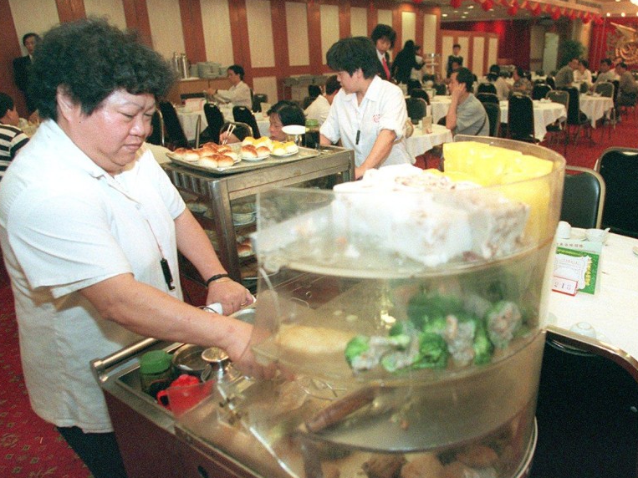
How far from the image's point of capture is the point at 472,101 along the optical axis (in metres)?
5.18

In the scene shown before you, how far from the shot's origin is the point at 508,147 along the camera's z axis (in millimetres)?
1073

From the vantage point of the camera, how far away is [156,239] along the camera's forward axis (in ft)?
4.58

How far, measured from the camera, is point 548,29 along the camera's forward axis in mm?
19175

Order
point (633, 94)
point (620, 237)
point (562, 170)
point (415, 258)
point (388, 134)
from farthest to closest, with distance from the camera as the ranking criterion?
1. point (633, 94)
2. point (388, 134)
3. point (620, 237)
4. point (562, 170)
5. point (415, 258)

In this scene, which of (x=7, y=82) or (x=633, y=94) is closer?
(x=7, y=82)

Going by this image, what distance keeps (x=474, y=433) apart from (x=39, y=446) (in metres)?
2.33

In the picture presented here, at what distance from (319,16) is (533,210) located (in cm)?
1134

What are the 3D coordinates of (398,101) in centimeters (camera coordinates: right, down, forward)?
(50, -85, 287)

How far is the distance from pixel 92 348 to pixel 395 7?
1313 centimetres

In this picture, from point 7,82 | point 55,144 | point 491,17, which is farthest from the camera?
point 491,17

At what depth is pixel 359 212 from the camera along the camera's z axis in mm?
736

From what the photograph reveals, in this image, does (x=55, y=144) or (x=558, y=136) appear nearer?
(x=55, y=144)

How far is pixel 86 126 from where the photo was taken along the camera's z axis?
3.76 ft

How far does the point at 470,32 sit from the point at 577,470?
18.7 m

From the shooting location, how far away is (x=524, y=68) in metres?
19.6

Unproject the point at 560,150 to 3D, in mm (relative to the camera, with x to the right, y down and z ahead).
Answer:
(4261, -1554, 7969)

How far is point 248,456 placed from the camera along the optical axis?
895 mm

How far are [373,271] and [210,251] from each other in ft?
3.21

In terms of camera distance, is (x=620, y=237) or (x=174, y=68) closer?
(x=174, y=68)

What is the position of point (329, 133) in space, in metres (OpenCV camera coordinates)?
(0.08, -0.73, 3.25)

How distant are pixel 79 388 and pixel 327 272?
0.97 metres

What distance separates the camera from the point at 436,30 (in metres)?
14.0
